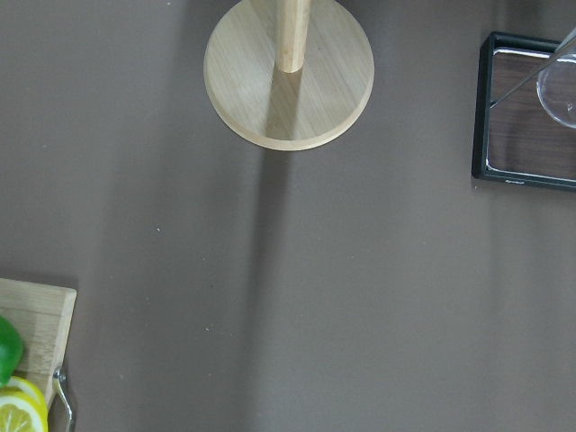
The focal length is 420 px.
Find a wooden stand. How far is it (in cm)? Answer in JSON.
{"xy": [288, 73], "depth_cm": 36.4}
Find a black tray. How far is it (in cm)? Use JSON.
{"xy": [526, 118], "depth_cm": 37.2}
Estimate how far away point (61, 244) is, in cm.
34.8
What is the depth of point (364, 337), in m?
0.34
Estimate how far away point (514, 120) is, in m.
0.37
